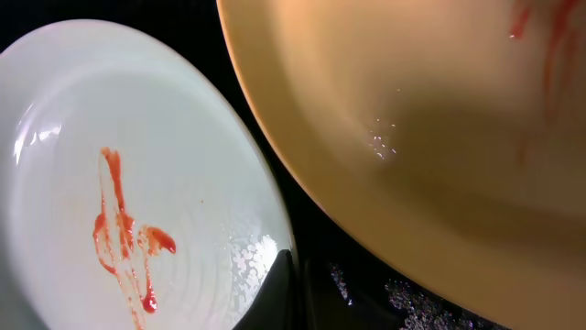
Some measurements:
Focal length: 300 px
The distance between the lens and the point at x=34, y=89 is 0.138 metres.
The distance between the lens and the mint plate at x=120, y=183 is 0.128 metres.
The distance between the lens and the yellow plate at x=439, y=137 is 0.077 metres.
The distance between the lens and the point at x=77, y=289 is 0.144 metres.
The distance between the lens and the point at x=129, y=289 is 0.132 metres.
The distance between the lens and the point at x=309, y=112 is 0.086 metres.
